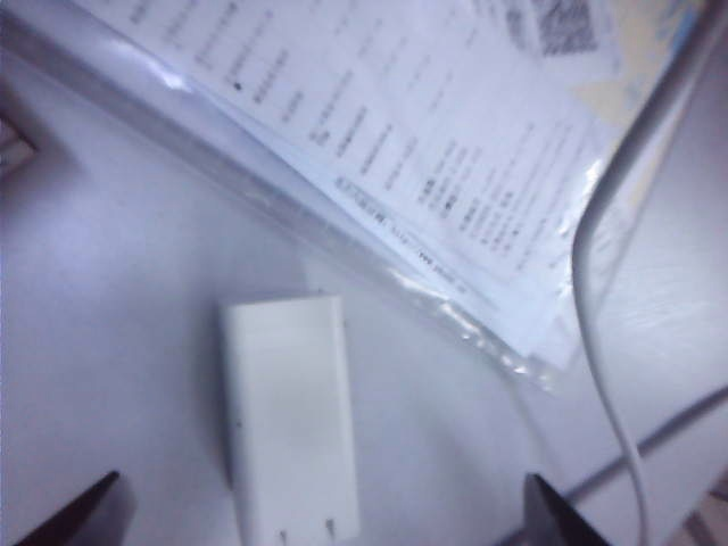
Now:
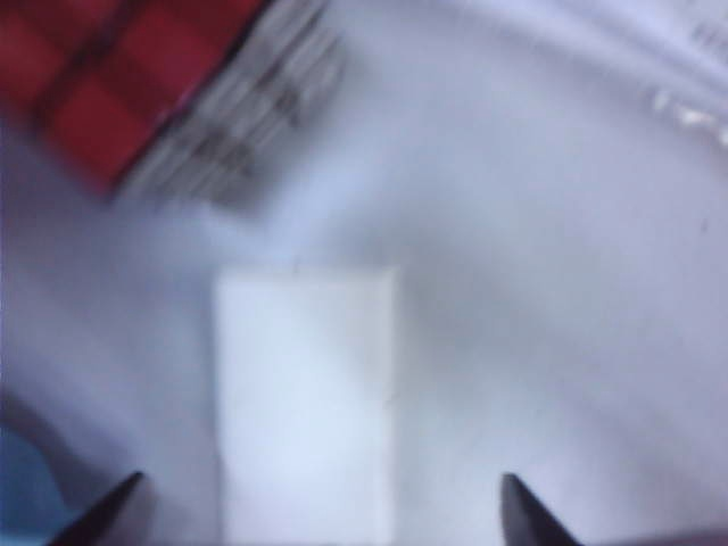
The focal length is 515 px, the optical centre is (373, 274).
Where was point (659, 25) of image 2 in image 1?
[320, 171]
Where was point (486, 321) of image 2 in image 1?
[165, 394]
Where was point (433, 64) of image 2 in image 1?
[137, 163]
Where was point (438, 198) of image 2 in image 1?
[130, 280]
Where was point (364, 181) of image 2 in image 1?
[54, 257]
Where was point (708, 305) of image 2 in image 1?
[349, 383]
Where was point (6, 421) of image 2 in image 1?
out of view
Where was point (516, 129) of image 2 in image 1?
[208, 230]
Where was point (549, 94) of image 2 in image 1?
[238, 207]
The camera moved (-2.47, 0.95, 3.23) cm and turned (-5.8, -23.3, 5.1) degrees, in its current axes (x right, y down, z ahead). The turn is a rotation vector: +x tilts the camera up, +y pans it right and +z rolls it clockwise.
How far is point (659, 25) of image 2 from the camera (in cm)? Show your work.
Same point in image 1: (320, 171)
Lens distortion: small
Without the rotation = (320, 171) rotated by (5.8, 23.3, -5.1) degrees = (524, 105)
Parallax in x = 524 - 659 = -135 px
Pixels from centre = 524 - 373 = 151 px
Depth = (focal length × move right - pixels from centre × move ahead) / parallax = (515 × (-2.47) - 151 × 3.23) / (-135) = (-1272.05 - 487.73) / (-135) = -1759.78 / (-135) = 13.0 cm
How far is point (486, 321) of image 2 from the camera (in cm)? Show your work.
Same point in image 1: (165, 394)
Lens distortion: small
Without the rotation = (165, 394) rotated by (5.8, 23.3, -5.1) degrees = (394, 341)
Parallax in x = 394 - 486 = -92 px
Pixels from centre = 394 - 373 = 21 px
Depth = (focal length × move right - pixels from centre × move ahead) / parallax = (515 × (-2.47) - 21 × 3.23) / (-92) = (-1272.05 - 67.83) / (-92) = -1339.88 / (-92) = 14.6 cm
